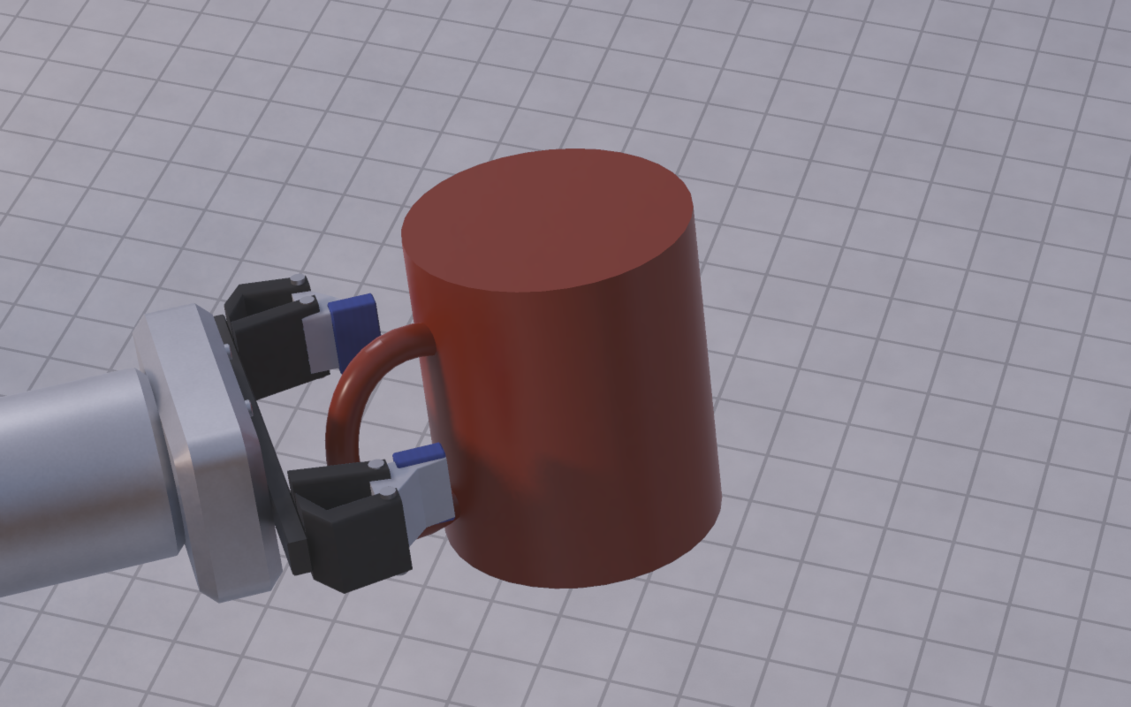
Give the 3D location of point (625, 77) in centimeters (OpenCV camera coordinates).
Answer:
(4.9, -22.9, 279.1)

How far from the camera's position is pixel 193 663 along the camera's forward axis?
7.532ft

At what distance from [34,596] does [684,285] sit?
1446mm

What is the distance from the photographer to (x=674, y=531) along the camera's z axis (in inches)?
39.16

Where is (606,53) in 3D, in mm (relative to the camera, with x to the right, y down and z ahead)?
(34, -251, 2816)

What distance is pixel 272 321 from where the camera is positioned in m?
1.020

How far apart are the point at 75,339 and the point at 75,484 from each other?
1.613 m

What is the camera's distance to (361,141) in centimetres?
272.6

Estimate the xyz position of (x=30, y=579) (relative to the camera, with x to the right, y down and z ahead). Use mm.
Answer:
(-153, 64, 961)

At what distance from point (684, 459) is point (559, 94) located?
1804mm

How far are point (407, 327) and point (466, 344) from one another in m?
0.020

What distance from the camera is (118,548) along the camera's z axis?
0.961 m

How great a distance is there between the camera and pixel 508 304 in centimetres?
94.4

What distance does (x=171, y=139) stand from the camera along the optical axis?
2729 mm

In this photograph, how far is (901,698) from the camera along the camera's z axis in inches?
89.45

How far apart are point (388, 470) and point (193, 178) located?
177.7 centimetres

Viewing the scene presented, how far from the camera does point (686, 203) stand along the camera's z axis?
975 mm

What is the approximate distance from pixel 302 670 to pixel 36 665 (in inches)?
7.14
